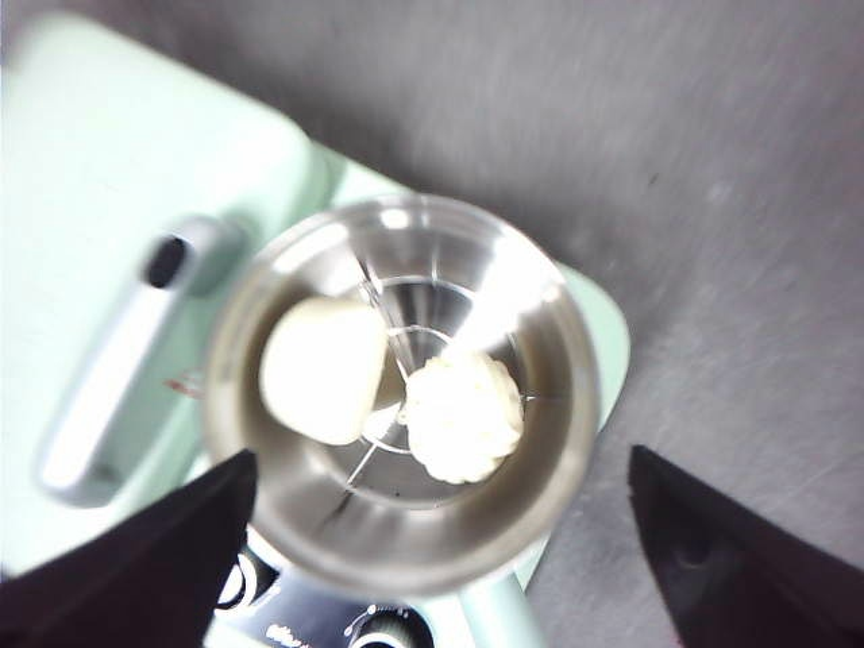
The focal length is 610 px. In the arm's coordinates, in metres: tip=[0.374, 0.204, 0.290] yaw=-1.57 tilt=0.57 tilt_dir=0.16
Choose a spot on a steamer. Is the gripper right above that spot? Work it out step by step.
Steamer: at (405, 398)
Spot straight below the gripper: (472, 453)
Offset right in the picture: about -0.032 m
Offset up in the picture: about 0.024 m
Picture right, in the arm's axes = (cos(yaw), sin(yaw)) = (cos(-1.57), sin(-1.57)) = (0.001, -1.000)
Picture up, in the arm's axes = (-sin(yaw), cos(yaw)) = (1.000, 0.001)
Move = offset right * picture right + offset up * picture up = -0.032 * (0.001, -1.000) + 0.024 * (1.000, 0.001) = (0.024, 0.032) m
Goal = tip + move = (0.374, 0.204) + (0.024, 0.032) = (0.398, 0.236) m
Length of the move = sqrt(0.024^2 + 0.032^2) = 0.040 m
Lined up (within 0.02 m)? 0.040 >= 0.02, so no
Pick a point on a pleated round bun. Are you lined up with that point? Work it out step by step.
Pleated round bun: at (465, 417)
Spot straight below the gripper: (472, 453)
Offset right in the picture: about -0.003 m
Offset up in the picture: about 0.015 m
Picture right, in the arm's axes = (cos(yaw), sin(yaw)) = (cos(-1.57), sin(-1.57)) = (0.001, -1.000)
Picture up, in the arm's axes = (-sin(yaw), cos(yaw)) = (1.000, 0.001)
Move = offset right * picture right + offset up * picture up = -0.003 * (0.001, -1.000) + 0.015 * (1.000, 0.001) = (0.015, 0.003) m
Goal = tip + move = (0.374, 0.204) + (0.015, 0.003) = (0.389, 0.207) m
Length of the move = sqrt(0.015^2 + 0.003^2) = 0.015 m
Lined up (within 0.02 m)? 0.015 < 0.02, so yes
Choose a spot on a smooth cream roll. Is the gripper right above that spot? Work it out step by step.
Smooth cream roll: at (323, 370)
Spot straight below the gripper: (472, 453)
Offset right in the picture: about -0.062 m
Offset up in the picture: about 0.033 m
Picture right, in the arm's axes = (cos(yaw), sin(yaw)) = (cos(-1.57), sin(-1.57)) = (0.001, -1.000)
Picture up, in the arm's axes = (-sin(yaw), cos(yaw)) = (1.000, 0.001)
Move = offset right * picture right + offset up * picture up = -0.062 * (0.001, -1.000) + 0.033 * (1.000, 0.001) = (0.033, 0.062) m
Goal = tip + move = (0.374, 0.204) + (0.033, 0.062) = (0.407, 0.266) m
Length of the move = sqrt(0.033^2 + 0.062^2) = 0.070 m
Lined up (within 0.02 m)? 0.070 >= 0.02, so no
